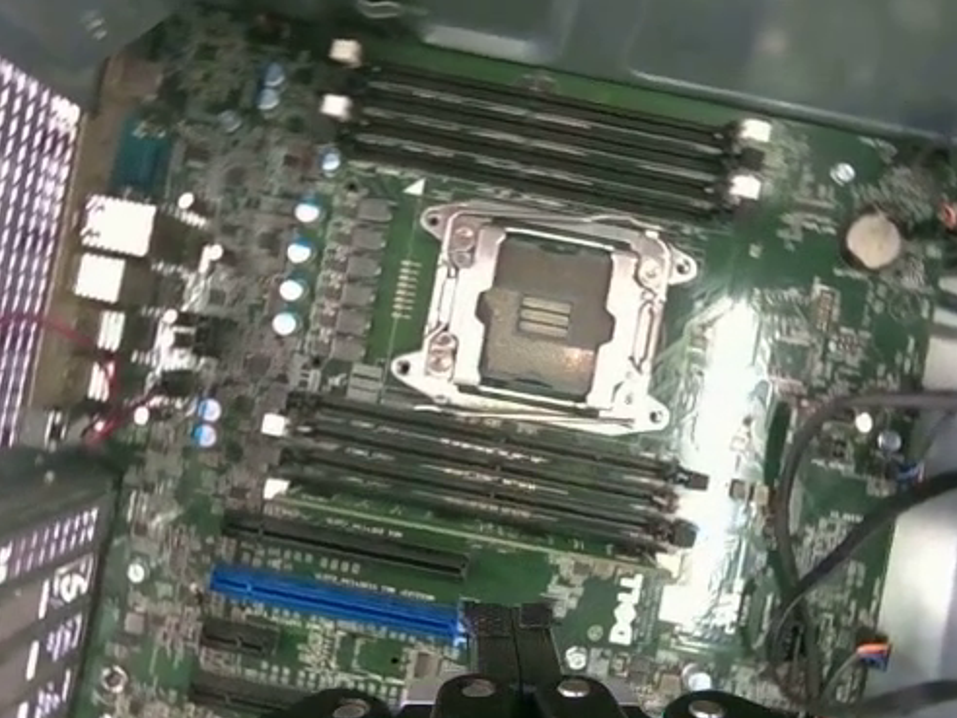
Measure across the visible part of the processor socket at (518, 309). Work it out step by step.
Actual span ~ 8.4 cm
Endpoints: (432, 294), (658, 334)
Apparent span = sqrt((658 - 432)**2 + (334 - 294)**2) = 230 px
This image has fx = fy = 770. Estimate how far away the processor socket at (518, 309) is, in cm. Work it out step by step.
Distance from the camera = focal length * actual span / apparent span = 770 * 8.4 / 230 = 28.1 cm
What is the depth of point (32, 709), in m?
0.25
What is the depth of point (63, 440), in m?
0.27
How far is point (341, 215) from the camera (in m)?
0.29
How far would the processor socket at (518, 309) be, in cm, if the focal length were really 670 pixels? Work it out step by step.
Distance from the camera = focal length * actual span / apparent span = 670 * 8.4 / 230 = 24.5 cm
